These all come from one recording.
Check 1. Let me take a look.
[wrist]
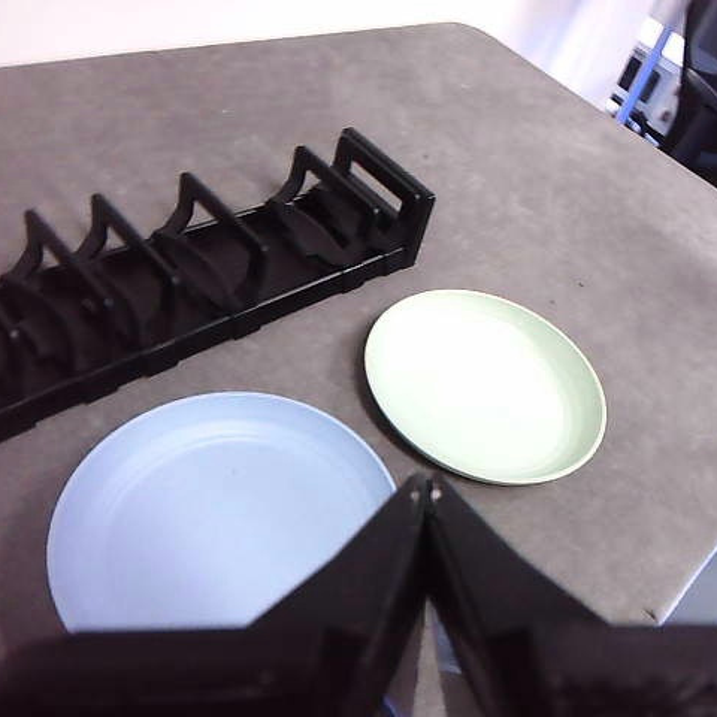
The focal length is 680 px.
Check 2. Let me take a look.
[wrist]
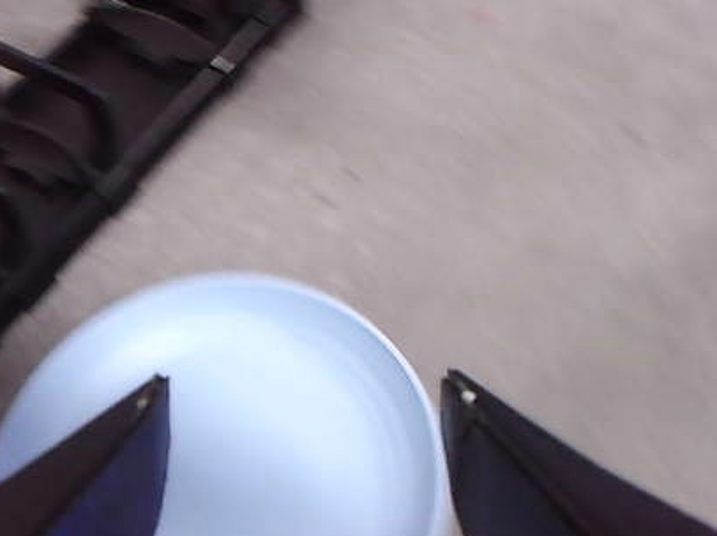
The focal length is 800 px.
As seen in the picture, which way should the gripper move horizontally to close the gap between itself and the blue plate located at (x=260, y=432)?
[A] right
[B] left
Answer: [B] left
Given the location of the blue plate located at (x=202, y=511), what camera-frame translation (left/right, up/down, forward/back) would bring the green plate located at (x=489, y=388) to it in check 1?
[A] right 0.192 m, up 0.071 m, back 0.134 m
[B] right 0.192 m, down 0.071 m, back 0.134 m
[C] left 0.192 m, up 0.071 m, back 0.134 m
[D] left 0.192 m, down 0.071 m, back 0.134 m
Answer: [D] left 0.192 m, down 0.071 m, back 0.134 m
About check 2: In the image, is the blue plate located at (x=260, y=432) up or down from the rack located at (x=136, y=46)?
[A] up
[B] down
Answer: [B] down
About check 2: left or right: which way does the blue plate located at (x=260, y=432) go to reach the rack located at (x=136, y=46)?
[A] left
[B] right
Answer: [A] left
